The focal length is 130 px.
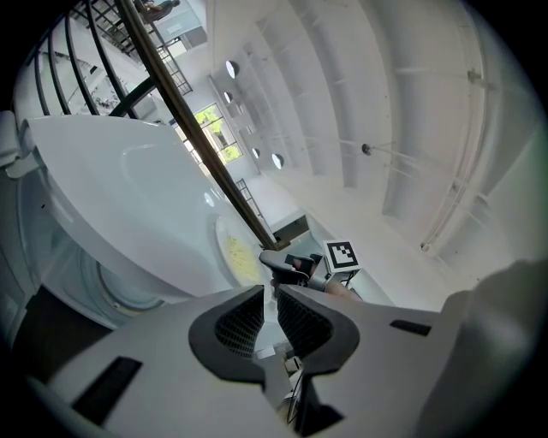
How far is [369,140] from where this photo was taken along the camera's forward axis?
6.909 feet

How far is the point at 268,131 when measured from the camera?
17.096ft

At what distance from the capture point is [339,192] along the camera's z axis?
12.459 feet

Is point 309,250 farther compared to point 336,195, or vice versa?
point 309,250

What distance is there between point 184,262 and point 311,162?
4938 millimetres

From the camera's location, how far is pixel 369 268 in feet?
7.291

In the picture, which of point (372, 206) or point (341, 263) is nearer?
point (341, 263)

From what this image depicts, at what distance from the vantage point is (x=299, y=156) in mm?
4676

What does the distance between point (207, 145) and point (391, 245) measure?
346.3cm

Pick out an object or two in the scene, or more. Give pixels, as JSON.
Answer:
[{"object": "plate", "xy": [232, 253]}]

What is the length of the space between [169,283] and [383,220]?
3.743 metres

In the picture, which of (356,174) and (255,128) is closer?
(356,174)

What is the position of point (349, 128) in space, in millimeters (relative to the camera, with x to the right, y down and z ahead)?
(1803, -2193, 2410)

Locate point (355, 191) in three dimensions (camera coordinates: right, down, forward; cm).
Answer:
(231.7, -85.6, 323.8)

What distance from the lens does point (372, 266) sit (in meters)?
2.215

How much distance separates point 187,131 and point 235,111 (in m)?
6.770

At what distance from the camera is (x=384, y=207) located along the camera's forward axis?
251.4cm

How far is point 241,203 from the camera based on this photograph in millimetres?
774
